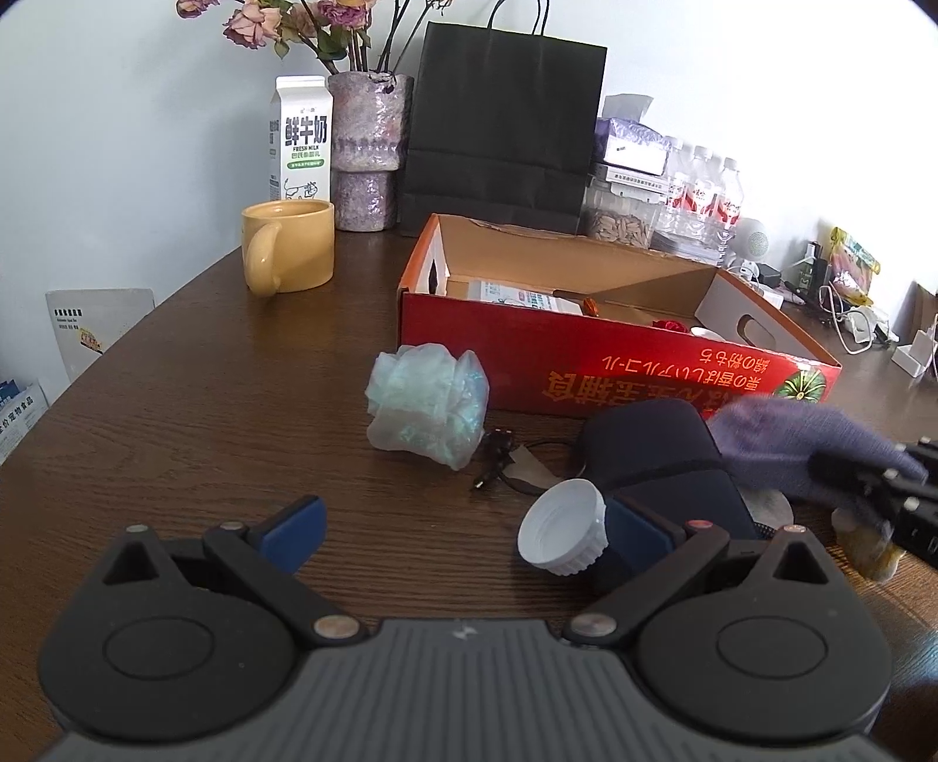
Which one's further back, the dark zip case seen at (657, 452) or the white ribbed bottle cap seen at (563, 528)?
the dark zip case
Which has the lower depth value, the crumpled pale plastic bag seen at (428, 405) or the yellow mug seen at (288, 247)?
the crumpled pale plastic bag
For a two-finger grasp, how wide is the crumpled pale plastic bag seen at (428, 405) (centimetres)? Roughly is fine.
6 centimetres
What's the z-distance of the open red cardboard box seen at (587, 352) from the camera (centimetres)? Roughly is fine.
24 centimetres
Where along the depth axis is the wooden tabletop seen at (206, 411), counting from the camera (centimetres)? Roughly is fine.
23 centimetres
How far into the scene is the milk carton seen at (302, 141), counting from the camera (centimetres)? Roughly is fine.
46 centimetres
